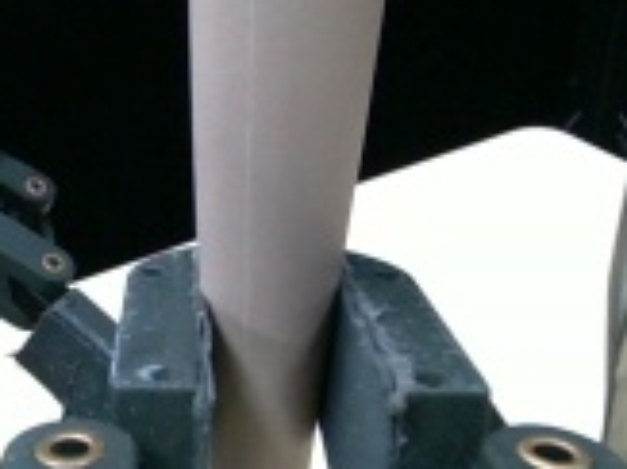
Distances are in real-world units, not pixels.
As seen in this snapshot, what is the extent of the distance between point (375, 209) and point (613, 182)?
0.517ft

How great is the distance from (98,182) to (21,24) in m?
0.246

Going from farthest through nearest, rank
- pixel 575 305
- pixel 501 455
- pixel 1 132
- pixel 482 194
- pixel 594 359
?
pixel 1 132
pixel 482 194
pixel 575 305
pixel 594 359
pixel 501 455

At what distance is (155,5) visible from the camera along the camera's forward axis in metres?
1.059

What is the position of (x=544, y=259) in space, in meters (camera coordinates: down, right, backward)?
(0.015, 0.130, -0.509)

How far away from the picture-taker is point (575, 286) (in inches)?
19.21

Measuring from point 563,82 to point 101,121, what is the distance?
0.822 meters

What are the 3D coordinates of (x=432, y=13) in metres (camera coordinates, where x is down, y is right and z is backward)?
(-0.331, 0.172, -1.304)

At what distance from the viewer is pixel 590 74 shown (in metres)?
1.466

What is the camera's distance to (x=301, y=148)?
78 mm

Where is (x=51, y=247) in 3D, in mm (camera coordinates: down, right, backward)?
(3, -59, -181)

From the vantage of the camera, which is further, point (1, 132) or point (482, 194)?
point (1, 132)

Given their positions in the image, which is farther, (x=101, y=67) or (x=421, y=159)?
(x=421, y=159)

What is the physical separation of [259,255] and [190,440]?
0.020 meters

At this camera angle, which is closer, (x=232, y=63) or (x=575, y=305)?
(x=232, y=63)

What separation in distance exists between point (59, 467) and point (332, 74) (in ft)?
0.133

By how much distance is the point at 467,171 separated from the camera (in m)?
0.597

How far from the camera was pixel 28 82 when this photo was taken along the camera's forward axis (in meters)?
1.016

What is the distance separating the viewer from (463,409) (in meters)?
0.075

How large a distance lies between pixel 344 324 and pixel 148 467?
27 millimetres

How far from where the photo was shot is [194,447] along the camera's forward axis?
0.073 metres

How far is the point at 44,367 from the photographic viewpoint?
0.181 meters

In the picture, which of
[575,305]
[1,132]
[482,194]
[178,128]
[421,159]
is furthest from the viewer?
[421,159]
